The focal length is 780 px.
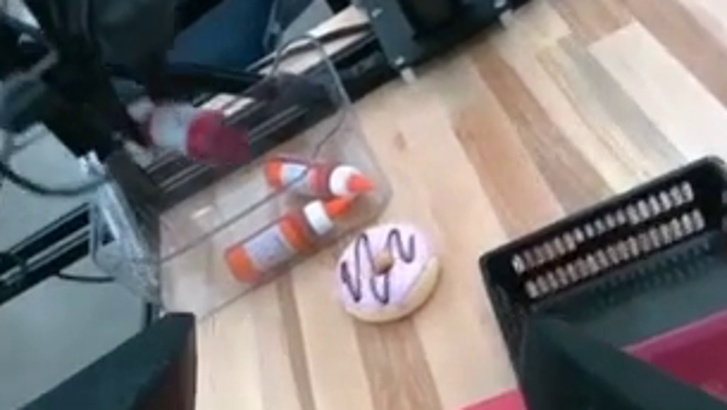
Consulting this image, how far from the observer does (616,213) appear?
506mm

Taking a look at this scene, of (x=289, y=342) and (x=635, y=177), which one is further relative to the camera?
(x=289, y=342)

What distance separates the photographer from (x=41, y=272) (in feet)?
2.860

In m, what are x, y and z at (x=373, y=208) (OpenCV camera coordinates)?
(0.007, 0.003, 0.674)

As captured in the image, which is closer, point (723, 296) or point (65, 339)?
point (723, 296)

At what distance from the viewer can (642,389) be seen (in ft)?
0.272

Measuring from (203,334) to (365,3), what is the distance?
411 mm

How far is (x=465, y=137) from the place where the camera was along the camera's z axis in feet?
2.259

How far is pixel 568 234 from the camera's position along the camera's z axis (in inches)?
20.19

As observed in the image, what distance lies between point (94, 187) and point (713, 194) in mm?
558

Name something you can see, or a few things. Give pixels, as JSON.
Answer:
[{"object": "bottle", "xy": [196, 139]}]

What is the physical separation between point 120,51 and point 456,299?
0.292 metres

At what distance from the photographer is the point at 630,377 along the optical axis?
0.086m

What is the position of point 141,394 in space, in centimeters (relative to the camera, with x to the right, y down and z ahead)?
(-2.3, 2.0, 7.8)

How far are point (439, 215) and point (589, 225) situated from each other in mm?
153

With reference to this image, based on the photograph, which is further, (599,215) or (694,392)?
(599,215)

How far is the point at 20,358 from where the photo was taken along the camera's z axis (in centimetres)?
242.0

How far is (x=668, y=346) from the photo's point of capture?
413 mm
